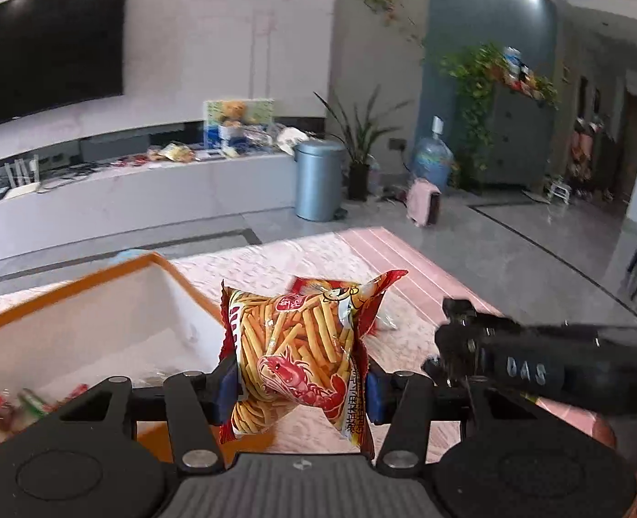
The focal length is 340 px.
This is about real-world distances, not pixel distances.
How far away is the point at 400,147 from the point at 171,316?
2.316 metres

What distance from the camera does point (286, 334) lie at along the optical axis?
12.1cm

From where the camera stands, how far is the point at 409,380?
0.098 meters

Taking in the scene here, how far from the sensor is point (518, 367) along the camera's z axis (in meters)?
0.123

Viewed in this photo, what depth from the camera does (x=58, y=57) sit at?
105.1 cm

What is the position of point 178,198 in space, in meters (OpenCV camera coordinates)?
(-0.682, -0.305, 1.569)

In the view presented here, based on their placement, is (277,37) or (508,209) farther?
(508,209)

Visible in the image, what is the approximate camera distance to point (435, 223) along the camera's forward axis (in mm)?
1798

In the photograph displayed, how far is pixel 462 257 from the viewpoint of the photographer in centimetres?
154.8

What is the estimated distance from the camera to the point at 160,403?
0.282 ft

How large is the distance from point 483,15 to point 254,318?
10.339ft

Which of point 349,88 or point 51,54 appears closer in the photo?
point 51,54

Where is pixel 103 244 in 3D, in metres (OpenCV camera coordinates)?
(-1.016, -0.084, 1.397)

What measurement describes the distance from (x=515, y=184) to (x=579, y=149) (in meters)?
1.962

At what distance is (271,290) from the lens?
1.641 feet

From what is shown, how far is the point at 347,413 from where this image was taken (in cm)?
11.7

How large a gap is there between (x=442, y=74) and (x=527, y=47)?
1.373 meters

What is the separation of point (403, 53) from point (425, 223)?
123.4 cm

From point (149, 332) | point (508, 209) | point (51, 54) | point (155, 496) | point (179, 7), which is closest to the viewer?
point (155, 496)

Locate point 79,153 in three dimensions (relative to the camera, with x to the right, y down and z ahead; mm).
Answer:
(-1245, -582, 1429)

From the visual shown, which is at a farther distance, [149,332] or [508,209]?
[508,209]

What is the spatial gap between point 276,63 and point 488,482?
2.018m

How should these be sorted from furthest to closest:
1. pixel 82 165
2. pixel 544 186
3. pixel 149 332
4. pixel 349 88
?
pixel 544 186
pixel 349 88
pixel 82 165
pixel 149 332
